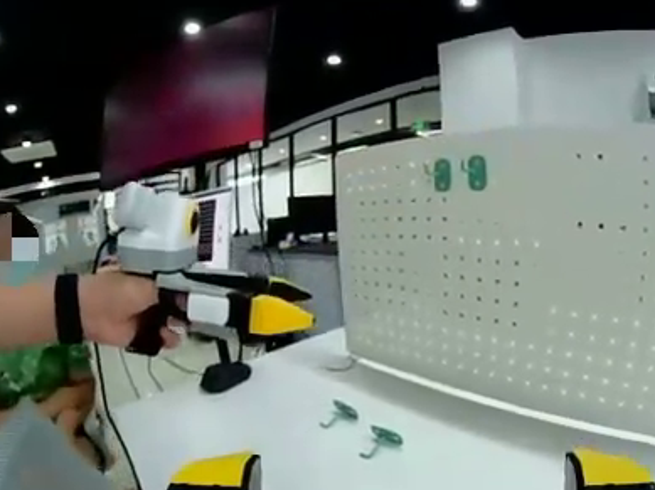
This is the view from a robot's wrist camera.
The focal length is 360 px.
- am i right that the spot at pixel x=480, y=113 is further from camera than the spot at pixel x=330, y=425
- yep
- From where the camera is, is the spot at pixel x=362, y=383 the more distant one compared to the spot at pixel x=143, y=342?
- yep
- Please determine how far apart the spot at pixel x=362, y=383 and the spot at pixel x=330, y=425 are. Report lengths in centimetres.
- roughly 12.9 cm
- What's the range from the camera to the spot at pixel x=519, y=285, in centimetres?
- roughly 37.6 cm
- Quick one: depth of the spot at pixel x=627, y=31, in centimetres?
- roughly 163.5 cm
